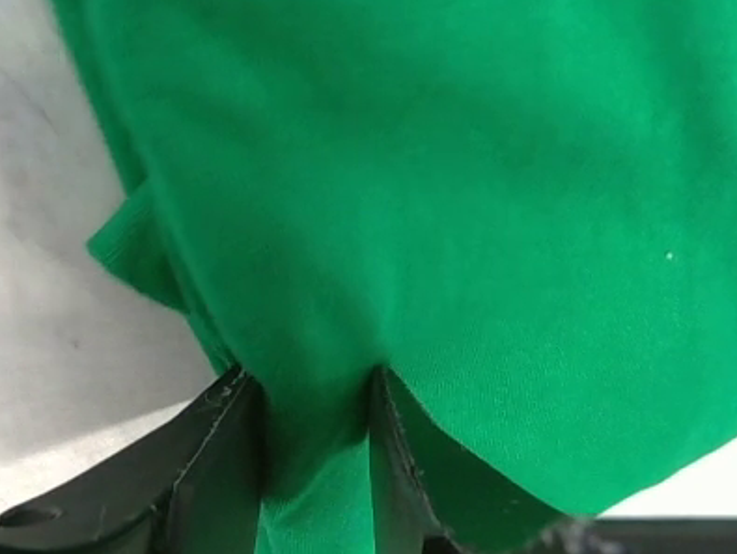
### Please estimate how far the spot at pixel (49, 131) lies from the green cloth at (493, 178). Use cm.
~8.2 centimeters

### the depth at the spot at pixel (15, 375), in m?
About 0.127 meters.

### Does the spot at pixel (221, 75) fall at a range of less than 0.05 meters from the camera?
no

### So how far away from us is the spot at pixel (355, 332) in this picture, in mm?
That's 144 millimeters.

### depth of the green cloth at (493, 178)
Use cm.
Roughly 14.7 centimeters.

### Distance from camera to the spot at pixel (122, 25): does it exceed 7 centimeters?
yes

